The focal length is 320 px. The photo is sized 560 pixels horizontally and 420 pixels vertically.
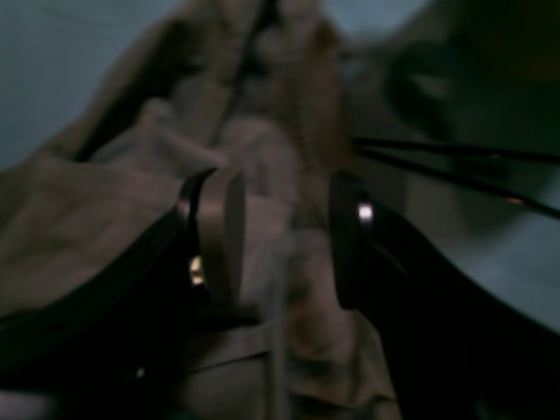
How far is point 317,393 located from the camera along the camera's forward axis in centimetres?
15.6

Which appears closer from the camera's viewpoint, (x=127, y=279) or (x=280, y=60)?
(x=127, y=279)

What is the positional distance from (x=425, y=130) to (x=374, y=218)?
90mm

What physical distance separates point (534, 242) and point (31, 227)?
0.26 meters

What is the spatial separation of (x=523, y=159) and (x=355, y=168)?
73mm

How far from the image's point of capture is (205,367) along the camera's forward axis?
0.17 metres

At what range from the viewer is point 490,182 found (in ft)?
0.47

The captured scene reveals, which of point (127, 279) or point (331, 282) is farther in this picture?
point (331, 282)

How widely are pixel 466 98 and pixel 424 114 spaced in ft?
0.06

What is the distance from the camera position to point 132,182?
0.16m

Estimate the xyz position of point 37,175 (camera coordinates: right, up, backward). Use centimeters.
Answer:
(-13.3, 1.9, -17.5)

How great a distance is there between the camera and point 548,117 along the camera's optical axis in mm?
138

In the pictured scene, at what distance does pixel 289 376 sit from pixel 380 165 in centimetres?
11.3

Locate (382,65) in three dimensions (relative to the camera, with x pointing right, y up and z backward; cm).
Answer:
(5.0, 7.1, -15.5)

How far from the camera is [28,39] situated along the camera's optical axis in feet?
0.77

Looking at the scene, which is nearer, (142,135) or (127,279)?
(127,279)

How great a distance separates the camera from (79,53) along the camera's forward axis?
8.59 inches

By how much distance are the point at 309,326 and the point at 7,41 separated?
0.981 ft

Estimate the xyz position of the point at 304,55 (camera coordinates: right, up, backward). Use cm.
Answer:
(1.1, 7.3, -15.0)

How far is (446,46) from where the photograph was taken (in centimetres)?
14.8

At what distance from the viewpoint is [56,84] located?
0.738 feet
